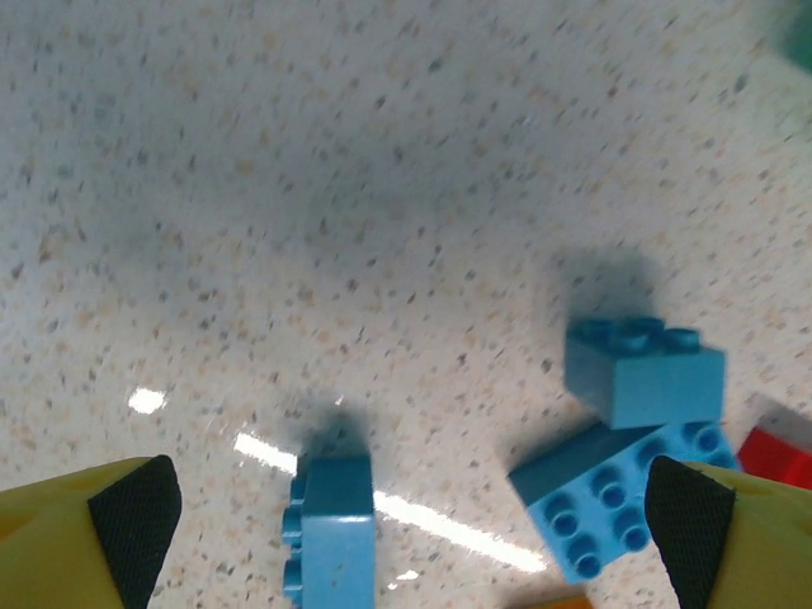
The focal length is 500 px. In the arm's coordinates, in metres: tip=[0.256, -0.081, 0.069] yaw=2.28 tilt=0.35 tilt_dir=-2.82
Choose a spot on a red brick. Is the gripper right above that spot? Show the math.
Red brick: at (780, 451)
Spot straight below the gripper: (386, 385)
Gap right in the image: about 0.126 m
Gap up in the image: about -0.024 m
Image right, in the arm's axes = (cos(yaw), sin(yaw)) = (cos(2.28), sin(2.28)) = (-0.651, 0.759)
Image up, in the arm's axes = (-sin(yaw), cos(yaw)) = (-0.759, -0.651)
Move = gap right * image right + gap up * image up = 0.126 * (-0.651, 0.759) + (-0.024) * (-0.759, -0.651) = (-0.064, 0.111) m
Target = tip + move = (0.256, -0.081) + (-0.064, 0.111) = (0.192, 0.030) m
Distance to move = sqrt((-0.064)^2 + 0.111^2) = 0.128 m
Lined up (within 0.02 m)? 0.128 >= 0.02, so no
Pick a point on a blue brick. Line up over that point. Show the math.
Blue brick: at (331, 527)
Spot straight below the gripper: (386, 385)
Gap right in the image: about -0.017 m
Gap up in the image: about -0.028 m
Image right, in the arm's axes = (cos(yaw), sin(yaw)) = (cos(2.28), sin(2.28)) = (-0.651, 0.759)
Image up, in the arm's axes = (-sin(yaw), cos(yaw)) = (-0.759, -0.651)
Move = gap right * image right + gap up * image up = -0.017 * (-0.651, 0.759) + (-0.028) * (-0.759, -0.651) = (0.032, 0.005) m
Target = tip + move = (0.256, -0.081) + (0.032, 0.005) = (0.288, -0.076) m
Distance to move = sqrt(0.032^2 + 0.005^2) = 0.032 m
Lined up before the move (within 0.02 m)? 0.032 >= 0.02, so no
